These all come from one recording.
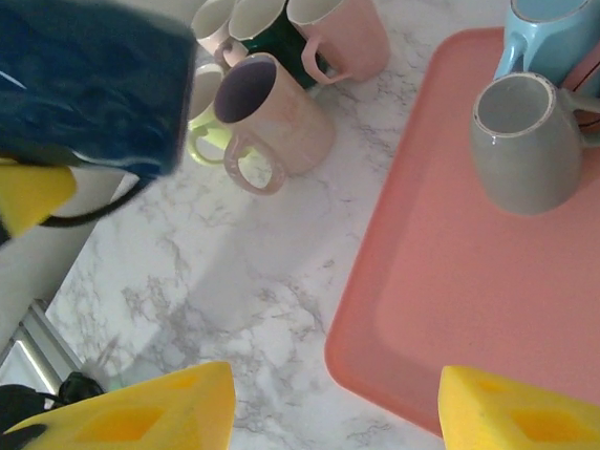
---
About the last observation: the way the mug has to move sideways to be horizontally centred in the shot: right.
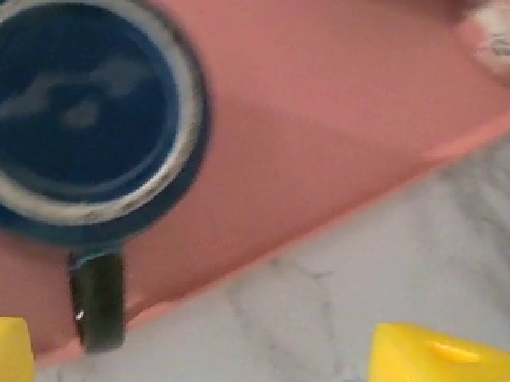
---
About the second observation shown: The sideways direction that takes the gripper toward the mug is left.
